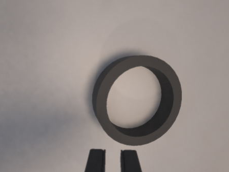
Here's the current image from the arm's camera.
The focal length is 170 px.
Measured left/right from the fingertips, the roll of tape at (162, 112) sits 0.060m right.
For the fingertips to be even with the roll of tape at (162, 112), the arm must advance 0.081m.
